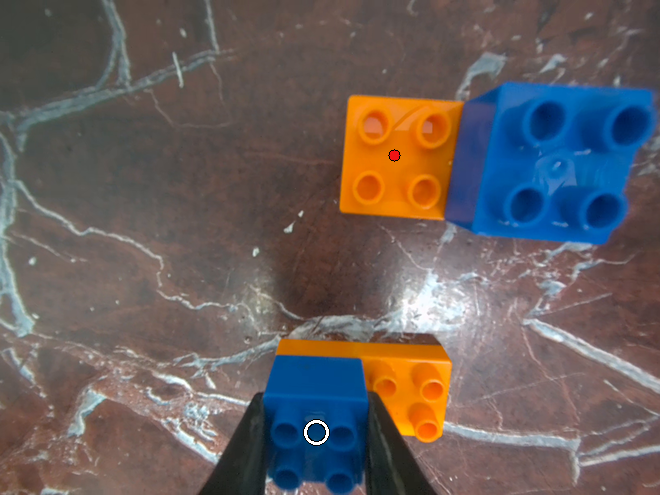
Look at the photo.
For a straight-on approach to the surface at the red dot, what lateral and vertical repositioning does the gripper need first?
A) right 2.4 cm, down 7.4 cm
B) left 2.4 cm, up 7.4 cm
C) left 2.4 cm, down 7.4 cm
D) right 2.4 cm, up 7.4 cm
D) right 2.4 cm, up 7.4 cm

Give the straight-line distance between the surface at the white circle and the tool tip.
1.3 cm.

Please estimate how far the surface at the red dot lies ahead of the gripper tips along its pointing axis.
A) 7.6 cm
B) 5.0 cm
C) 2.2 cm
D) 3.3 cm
C) 2.2 cm

